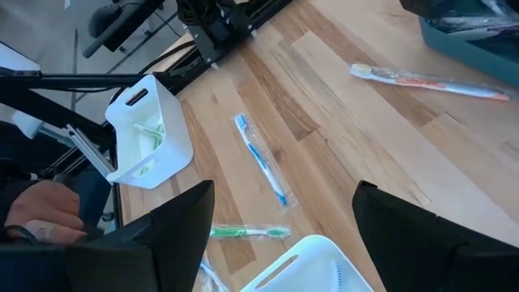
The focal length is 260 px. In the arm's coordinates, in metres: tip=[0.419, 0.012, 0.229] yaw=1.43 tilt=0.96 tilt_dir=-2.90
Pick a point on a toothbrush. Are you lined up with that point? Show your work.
Toothbrush: pixel (240, 120)
Going straight down, the gripper lands at: (368, 255)
Error right in the image ≈ -0.173 m
Error up in the image ≈ 0.230 m
Image right, in the arm's axes = (cos(yaw), sin(yaw)) = (cos(1.43), sin(1.43)) = (0.140, 0.990)
Image up, in the arm's axes = (-sin(yaw), cos(yaw)) = (-0.990, 0.140)
Move = error right × image right + error up × image up = -0.173 × (0.140, 0.990) + 0.230 × (-0.990, 0.140) = (-0.252, -0.139) m
New position = tip + move = (0.419, 0.012) + (-0.252, -0.139) = (0.167, -0.127) m
Distance to move = √((-0.252)² + (-0.139)²) = 0.288 m
Lined up (within 0.02 m)? 0.288 ≥ 0.02, so no
